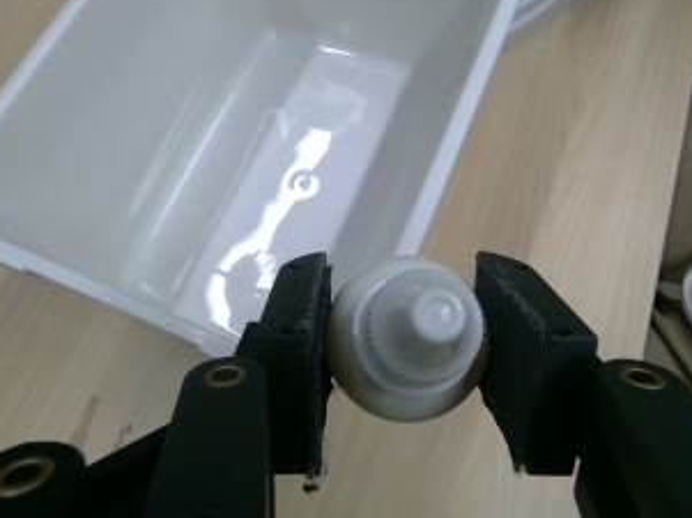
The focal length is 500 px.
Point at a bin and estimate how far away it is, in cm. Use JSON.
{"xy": [102, 132], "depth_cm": 26.0}
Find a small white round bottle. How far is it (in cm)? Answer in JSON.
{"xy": [408, 353], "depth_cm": 8.1}
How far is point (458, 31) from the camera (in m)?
0.304
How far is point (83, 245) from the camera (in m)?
0.273
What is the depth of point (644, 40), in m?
0.361
